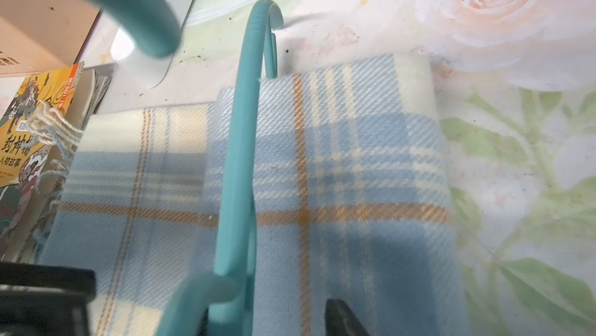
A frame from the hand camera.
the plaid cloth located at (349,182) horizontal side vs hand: Right
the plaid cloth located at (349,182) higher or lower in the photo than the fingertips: Higher
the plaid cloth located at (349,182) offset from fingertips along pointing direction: 66 mm
